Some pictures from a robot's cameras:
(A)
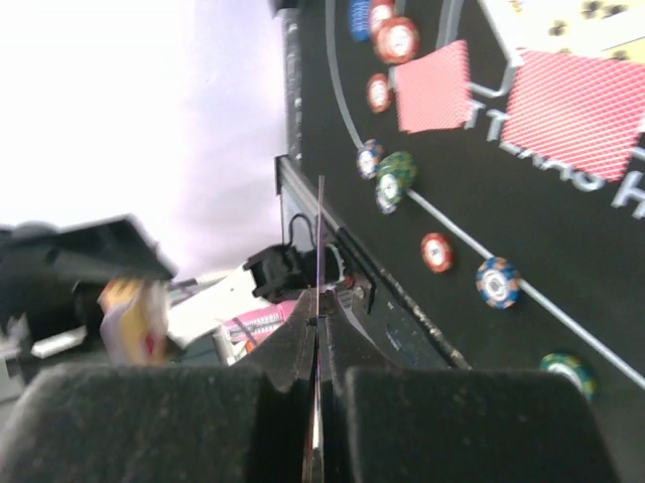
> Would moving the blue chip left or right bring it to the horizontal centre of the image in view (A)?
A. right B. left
B
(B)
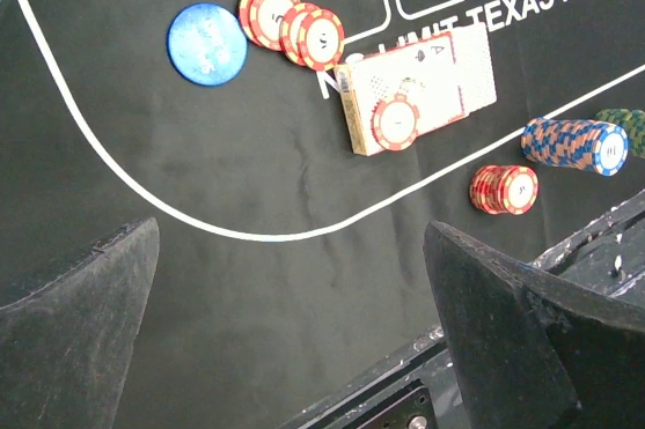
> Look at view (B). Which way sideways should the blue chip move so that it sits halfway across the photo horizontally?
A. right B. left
A
